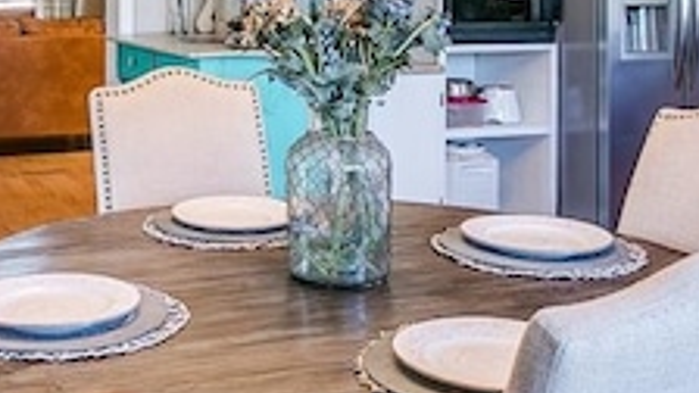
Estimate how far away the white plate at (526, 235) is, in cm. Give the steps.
Edges: (458, 231), (614, 242)
Actual size: about 26.3 cm
Size in pixels = sqrt((614 - 458)^2 + (242 - 231)^2) = 156 px
Focal length: about 1190 px
Depth = focal length * actual size / size in pixels = 1190 * 26.3 / 156 = 200.6 cm
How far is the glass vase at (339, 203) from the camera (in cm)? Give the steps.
Edges: (338, 119), (338, 289)
Actual size: about 25.5 cm
Size in pixels = 289 - 119 = 170 px
Depth = focal length * actual size / size in pixels = 1190 * 25.5 / 170 = 178.5 cm
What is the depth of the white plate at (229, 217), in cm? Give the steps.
Edges: (170, 214), (288, 214)
Actual size: about 22.0 cm
Size in pixels = 288 - 170 = 118 px
Depth = focal length * actual size / size in pixels = 1190 * 22.0 / 118 = 221.9 cm
